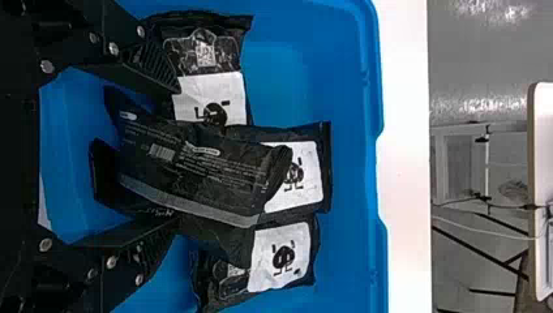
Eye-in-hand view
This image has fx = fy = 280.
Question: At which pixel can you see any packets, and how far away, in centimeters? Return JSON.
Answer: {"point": [201, 167], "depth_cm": 16.7}

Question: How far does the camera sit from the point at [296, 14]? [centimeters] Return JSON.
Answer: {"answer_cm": 23.2}

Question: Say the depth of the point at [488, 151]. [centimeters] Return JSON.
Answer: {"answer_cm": 182.9}

